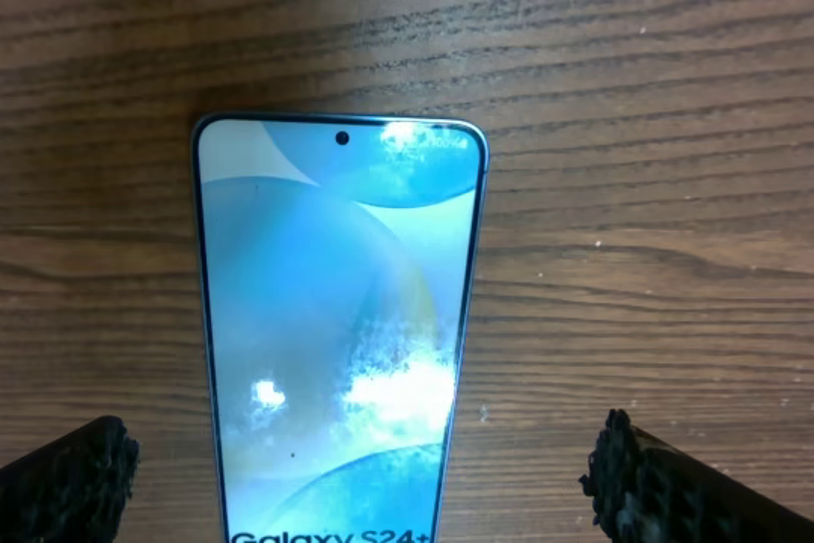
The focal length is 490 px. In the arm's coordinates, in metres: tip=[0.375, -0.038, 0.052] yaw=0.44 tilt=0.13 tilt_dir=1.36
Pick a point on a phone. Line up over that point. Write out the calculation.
Phone: at (341, 195)
Where the gripper would land: (353, 328)
Offset right in the picture ≈ -0.003 m
Offset up in the picture ≈ 0.039 m
Picture right, in the arm's axes = (cos(yaw), sin(yaw)) = (cos(0.44), sin(0.44)) = (0.905, 0.426)
Picture up, in the arm's axes = (-sin(yaw), cos(yaw)) = (-0.426, 0.905)
Move = offset right × picture right + offset up × picture up = -0.003 × (0.905, 0.426) + 0.039 × (-0.426, 0.905) = (-0.019, 0.034) m
New position = tip + move = (0.375, -0.038) + (-0.019, 0.034) = (0.356, -0.004) m
Length of the move = √((-0.019)² + 0.034²) = 0.039 m
Lined up already (within 0.02 m)? 0.039 ≥ 0.02, so no
